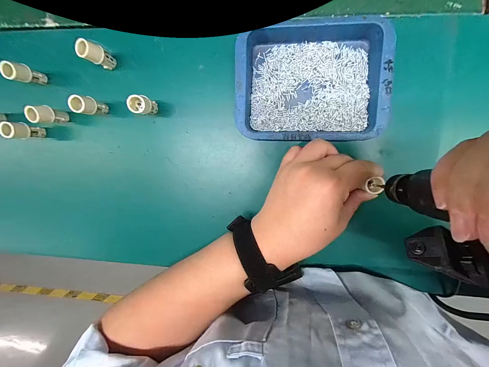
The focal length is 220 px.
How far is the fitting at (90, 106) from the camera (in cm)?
25.7
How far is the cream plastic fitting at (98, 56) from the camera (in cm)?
24.7
